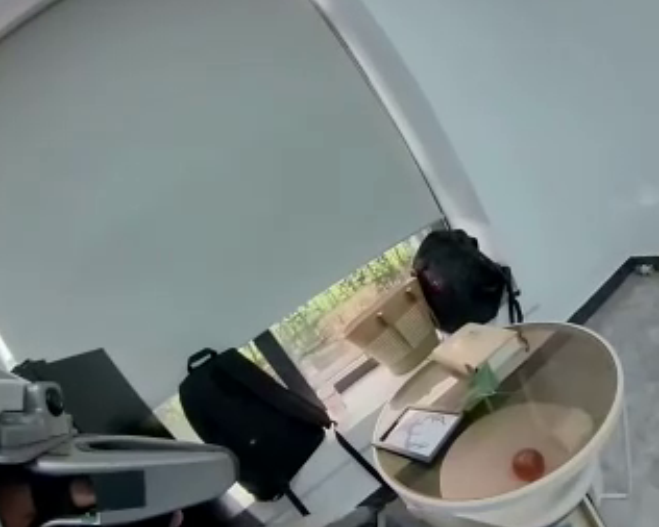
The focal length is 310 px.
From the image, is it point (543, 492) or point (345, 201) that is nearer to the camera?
point (543, 492)

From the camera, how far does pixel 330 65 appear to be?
134.3cm

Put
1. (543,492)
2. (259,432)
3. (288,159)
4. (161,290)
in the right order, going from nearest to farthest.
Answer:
(543,492), (259,432), (161,290), (288,159)

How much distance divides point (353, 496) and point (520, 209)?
137.5 cm

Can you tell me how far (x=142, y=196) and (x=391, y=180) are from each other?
0.956 meters

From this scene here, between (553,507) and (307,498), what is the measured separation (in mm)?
819

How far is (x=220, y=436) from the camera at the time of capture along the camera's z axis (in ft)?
2.883

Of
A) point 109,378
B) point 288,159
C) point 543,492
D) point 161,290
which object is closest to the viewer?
point 543,492

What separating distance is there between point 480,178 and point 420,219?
12.11 inches

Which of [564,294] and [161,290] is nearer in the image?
[161,290]

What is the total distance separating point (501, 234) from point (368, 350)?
721 millimetres

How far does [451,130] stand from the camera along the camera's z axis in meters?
1.179

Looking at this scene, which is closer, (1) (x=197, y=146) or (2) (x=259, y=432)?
(2) (x=259, y=432)

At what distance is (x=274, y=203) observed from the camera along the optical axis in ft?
4.007

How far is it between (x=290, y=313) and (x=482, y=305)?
0.717 m

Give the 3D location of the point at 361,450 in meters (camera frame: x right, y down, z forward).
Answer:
(0.099, 0.649, 0.962)

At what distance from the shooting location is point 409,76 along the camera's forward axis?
1183 millimetres

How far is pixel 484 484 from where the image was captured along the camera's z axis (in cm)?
57.6

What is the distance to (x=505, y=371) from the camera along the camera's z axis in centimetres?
68.1

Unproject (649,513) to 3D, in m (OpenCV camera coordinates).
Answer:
(0.806, 0.582, 0.373)

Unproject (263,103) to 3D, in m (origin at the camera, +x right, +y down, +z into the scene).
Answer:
(-0.266, -0.639, 1.257)

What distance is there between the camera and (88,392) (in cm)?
63.0

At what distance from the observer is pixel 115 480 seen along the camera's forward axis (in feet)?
0.364
